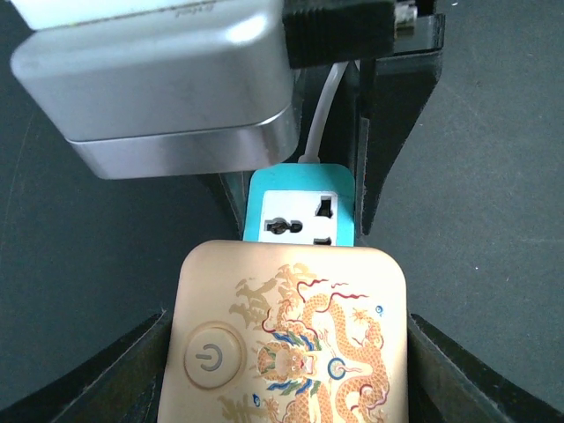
Question: Checking: how far is the surface at 538,298 from my camera right now? [cm] Just the number.
Answer: 16.5

Question: Camera distance of the surface at 421,301? [cm] Just the number.
Answer: 17.4

Question: How far back from the lens is the surface at 196,305? [cm] Just the number.
Answer: 9.1

Question: Would you say the surface at 68,273 or the surface at 480,203 is farther from the camera?
Answer: surface at 68,273

Question: distance from camera to the surface at 446,365? [cm] Just the number.
Answer: 6.9

Question: Quick one: depth of the surface at 506,82? [cm] Just the number.
Answer: 17.9

